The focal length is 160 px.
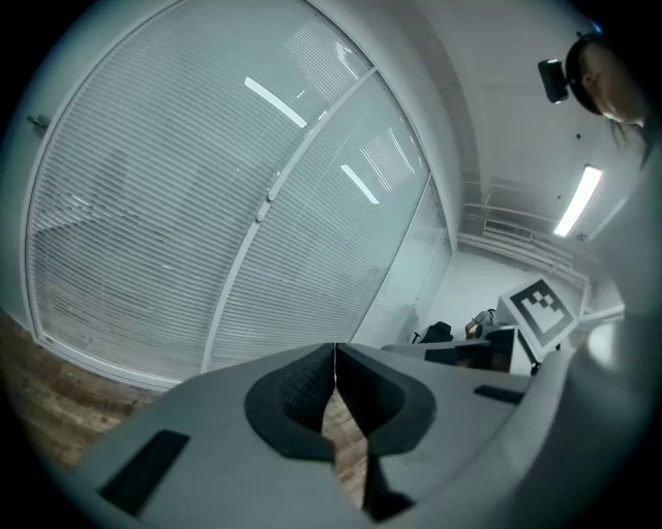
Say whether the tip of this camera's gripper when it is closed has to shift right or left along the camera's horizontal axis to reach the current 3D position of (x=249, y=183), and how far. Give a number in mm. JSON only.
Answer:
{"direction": "left", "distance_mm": 406}

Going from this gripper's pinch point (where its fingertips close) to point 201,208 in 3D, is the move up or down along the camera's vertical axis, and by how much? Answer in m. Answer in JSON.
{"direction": "up", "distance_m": 0.310}

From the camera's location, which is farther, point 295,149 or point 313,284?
point 313,284

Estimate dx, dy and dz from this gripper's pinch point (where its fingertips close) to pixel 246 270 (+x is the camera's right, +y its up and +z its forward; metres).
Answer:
(-0.465, 0.021, 0.681)

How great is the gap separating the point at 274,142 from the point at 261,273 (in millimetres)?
719

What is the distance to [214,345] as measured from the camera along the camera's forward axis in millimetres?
756

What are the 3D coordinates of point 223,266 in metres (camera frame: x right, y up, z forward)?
(-0.543, -0.009, 0.705)

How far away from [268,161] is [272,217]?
0.295m

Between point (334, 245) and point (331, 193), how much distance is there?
1.169ft

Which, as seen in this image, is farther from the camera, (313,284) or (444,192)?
(444,192)

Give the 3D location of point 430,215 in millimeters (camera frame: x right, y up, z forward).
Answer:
(1428, 700, 1953)

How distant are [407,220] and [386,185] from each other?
541 millimetres

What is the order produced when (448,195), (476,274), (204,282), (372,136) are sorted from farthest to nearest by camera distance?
(476,274) > (448,195) > (372,136) > (204,282)

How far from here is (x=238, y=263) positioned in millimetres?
747

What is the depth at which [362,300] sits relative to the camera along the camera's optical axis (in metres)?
1.498

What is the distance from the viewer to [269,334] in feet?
3.205

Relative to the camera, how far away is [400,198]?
56.95 inches

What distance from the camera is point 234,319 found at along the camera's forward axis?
805 millimetres

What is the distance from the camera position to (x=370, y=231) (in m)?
1.301

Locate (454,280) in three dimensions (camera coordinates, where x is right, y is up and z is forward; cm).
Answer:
(306.4, -40.2, 326.2)

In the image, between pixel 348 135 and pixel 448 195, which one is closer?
pixel 348 135

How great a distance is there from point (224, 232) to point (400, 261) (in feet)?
5.626

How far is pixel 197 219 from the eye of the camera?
571 mm

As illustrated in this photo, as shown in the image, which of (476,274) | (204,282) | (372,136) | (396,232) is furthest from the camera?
(476,274)

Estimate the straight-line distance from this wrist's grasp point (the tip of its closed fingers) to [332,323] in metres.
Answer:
1.312

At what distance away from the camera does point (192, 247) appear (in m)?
0.591

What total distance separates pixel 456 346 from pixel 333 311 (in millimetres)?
1252
